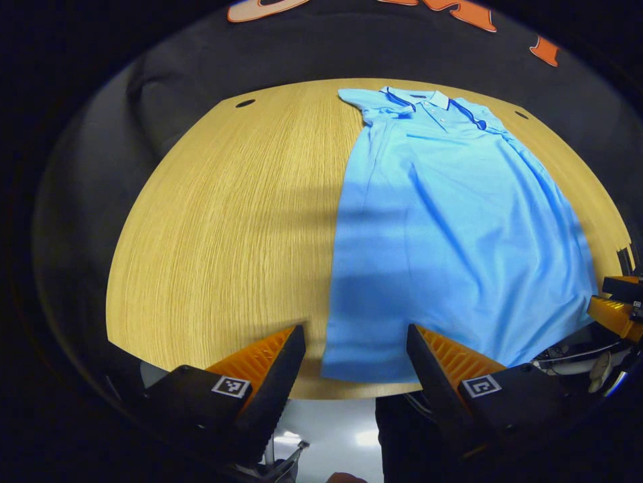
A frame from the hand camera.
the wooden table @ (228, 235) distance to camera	218 mm.
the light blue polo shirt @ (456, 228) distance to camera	177 mm.
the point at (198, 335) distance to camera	167 mm.
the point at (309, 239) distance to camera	202 mm.
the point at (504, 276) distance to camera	144 mm.
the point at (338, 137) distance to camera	281 mm.
